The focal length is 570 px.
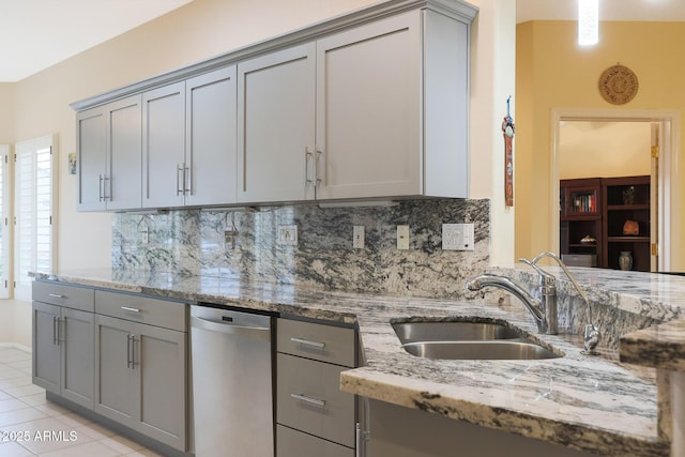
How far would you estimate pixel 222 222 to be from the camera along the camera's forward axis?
11.7 ft

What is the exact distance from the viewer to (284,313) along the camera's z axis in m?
2.31

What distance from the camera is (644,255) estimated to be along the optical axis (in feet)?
20.0

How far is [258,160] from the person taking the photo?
287cm

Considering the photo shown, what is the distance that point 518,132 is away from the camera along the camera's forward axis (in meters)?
4.17

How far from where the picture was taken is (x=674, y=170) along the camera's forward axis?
13.8 ft

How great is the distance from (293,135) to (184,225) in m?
1.47

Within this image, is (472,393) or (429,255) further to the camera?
(429,255)

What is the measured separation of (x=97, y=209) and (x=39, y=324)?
2.88ft

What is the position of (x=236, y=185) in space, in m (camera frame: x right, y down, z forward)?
(-0.56, -0.23, 2.99)

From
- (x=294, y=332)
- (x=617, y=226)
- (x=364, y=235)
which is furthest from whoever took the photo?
(x=617, y=226)

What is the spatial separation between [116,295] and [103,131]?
1337mm

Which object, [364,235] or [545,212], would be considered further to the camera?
[545,212]

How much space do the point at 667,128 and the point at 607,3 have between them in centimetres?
107

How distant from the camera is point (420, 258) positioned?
2607mm

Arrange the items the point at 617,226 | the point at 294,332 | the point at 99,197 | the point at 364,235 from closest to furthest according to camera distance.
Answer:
the point at 294,332 < the point at 364,235 < the point at 99,197 < the point at 617,226

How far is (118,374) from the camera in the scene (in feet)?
10.5

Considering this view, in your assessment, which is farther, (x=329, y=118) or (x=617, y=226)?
(x=617, y=226)

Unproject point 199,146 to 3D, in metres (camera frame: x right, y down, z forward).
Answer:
(-0.81, -0.47, 3.21)

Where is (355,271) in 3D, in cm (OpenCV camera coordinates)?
(7, 21, 283)

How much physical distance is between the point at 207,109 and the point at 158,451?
1.87m

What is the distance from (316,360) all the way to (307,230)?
1.04 m

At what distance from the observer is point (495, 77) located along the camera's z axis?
2.40 metres
